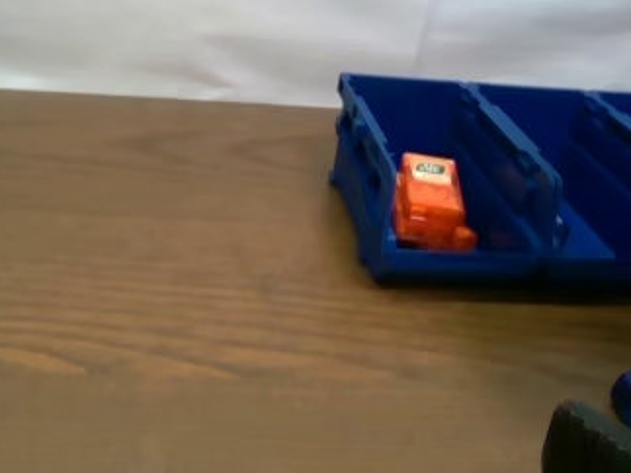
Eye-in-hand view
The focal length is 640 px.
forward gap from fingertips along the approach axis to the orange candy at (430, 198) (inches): 12
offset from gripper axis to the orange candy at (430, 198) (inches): right: 4 and down: 4
